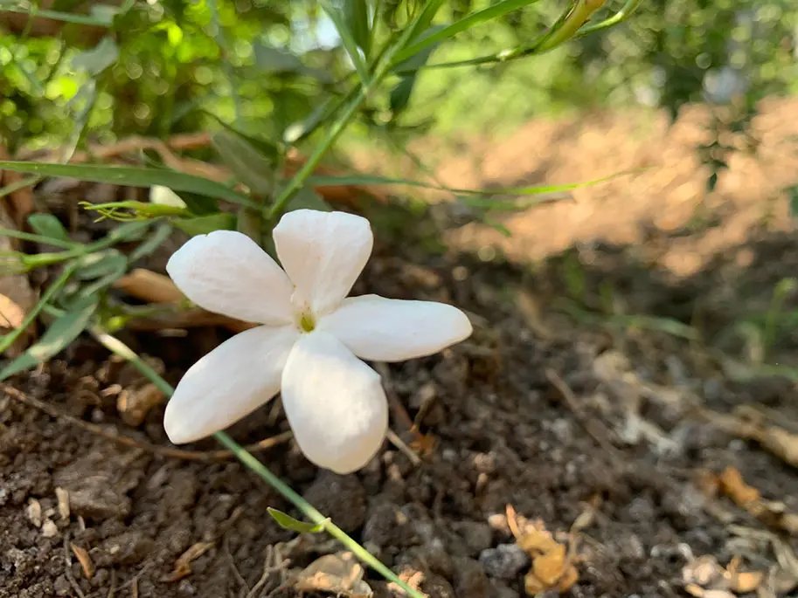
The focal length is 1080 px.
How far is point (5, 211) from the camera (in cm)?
17.2
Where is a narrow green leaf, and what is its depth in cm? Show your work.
Pixel: (459, 191)
Edge pixels: (307, 181), (634, 170)
Size in pixels = √((634 − 307)² + (181 − 170)²) = 327 px
Real size ≈ 4.8 cm
Distance = focal length × real size / size in pixels = 1080 × 4.8 / 327 = 15.9 cm
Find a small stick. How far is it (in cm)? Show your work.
Pixel: (582, 417)
Edge pixels: (546, 369), (621, 462)
Size in pixels = √((621 − 546)² + (462 − 369)²) = 119 px
Real size ≈ 2.2 cm
Distance = focal length × real size / size in pixels = 1080 × 2.2 / 119 = 20.0 cm
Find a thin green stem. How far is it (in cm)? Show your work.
Pixel: (316, 154)
Edge pixels: (269, 217), (374, 79)
Size in pixels = √((374 − 269)² + (217 − 79)²) = 173 px
Real size ≈ 2.5 cm
Distance = focal length × real size / size in pixels = 1080 × 2.5 / 173 = 15.6 cm
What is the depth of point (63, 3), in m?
0.175
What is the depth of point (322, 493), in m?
0.160
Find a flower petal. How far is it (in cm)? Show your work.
Pixel: (395, 326)
Edge pixels: (318, 325), (470, 330)
Size in pixels = √((470 − 318)² + (330 − 325)²) = 152 px
Real size ≈ 1.9 cm
Distance = focal length × real size / size in pixels = 1080 × 1.9 / 152 = 13.5 cm
